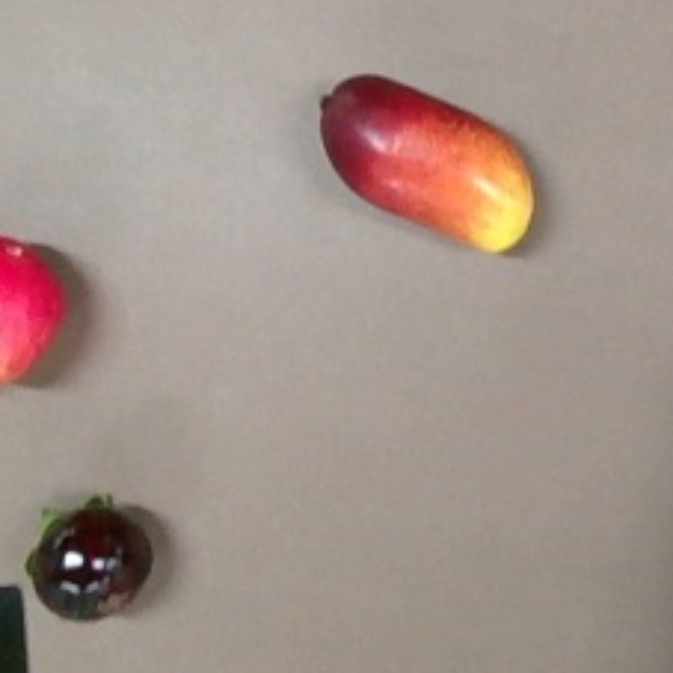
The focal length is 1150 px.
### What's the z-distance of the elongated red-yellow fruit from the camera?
Roughly 0.569 m

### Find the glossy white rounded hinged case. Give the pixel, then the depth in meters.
This photo doesn't show any glossy white rounded hinged case.

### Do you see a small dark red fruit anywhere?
Yes

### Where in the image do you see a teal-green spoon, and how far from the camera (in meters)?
I can't find the teal-green spoon in this picture.

